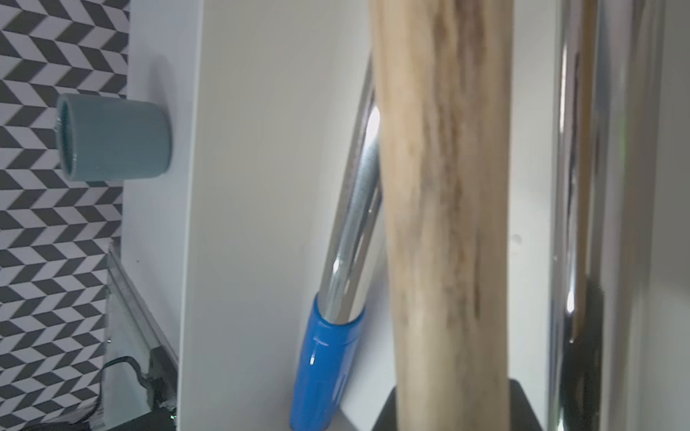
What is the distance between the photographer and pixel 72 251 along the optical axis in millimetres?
623

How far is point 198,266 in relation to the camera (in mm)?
205

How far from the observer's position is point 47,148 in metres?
0.55

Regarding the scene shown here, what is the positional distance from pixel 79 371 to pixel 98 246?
235mm

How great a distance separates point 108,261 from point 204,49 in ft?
1.84

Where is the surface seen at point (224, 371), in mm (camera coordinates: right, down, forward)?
(-62, 79, 233)

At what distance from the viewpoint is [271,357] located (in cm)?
24.8

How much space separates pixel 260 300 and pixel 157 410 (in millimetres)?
279

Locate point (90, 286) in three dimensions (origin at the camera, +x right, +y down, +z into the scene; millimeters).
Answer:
(-372, 94, 668)

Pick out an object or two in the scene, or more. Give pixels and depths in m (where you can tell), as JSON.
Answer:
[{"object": "handle", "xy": [441, 123]}, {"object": "grey-blue cup", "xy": [111, 138], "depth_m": 0.382}, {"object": "box wall", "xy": [242, 123], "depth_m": 0.193}]

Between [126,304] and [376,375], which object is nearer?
[376,375]

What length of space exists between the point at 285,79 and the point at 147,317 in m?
0.43

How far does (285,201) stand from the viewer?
8.68 inches

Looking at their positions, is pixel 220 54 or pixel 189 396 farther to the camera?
pixel 189 396

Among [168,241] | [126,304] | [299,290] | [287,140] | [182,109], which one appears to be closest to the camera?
[287,140]

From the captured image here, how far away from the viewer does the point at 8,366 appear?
0.67 metres

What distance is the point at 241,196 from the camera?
0.20 meters

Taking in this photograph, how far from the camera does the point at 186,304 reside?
0.681 ft
